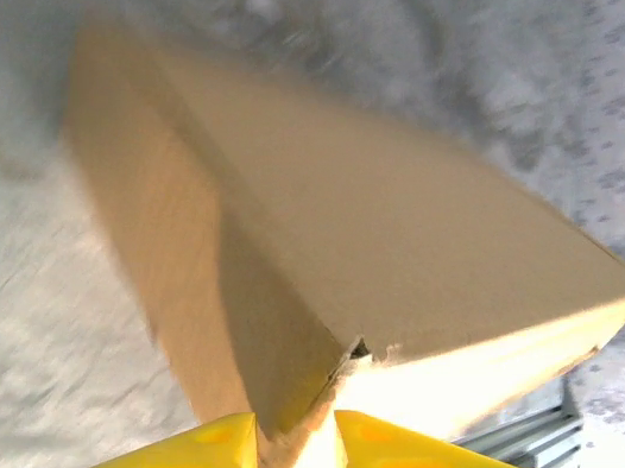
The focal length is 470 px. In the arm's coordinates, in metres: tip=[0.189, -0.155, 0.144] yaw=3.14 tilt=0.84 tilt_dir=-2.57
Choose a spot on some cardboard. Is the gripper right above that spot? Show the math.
Cardboard: at (324, 257)
Going straight down, the gripper lands at: (290, 435)
Gap right in the picture ≈ 0.017 m
Gap up in the picture ≈ 0.036 m
Picture right, in the arm's axes = (cos(yaw), sin(yaw)) = (cos(3.14), sin(3.14)) = (-1.000, 0.002)
Picture up, in the arm's axes = (-sin(yaw), cos(yaw)) = (-0.002, -1.000)
Move = gap right × picture right + gap up × picture up = 0.017 × (-1.000, 0.002) + 0.036 × (-0.002, -1.000) = (-0.017, -0.036) m
Target = tip + move = (0.189, -0.155) + (-0.017, -0.036) = (0.172, -0.191) m
Length of the move = √((-0.017)² + (-0.036)²) = 0.040 m
Lined up (within 0.02 m)? 0.040 ≥ 0.02, so no
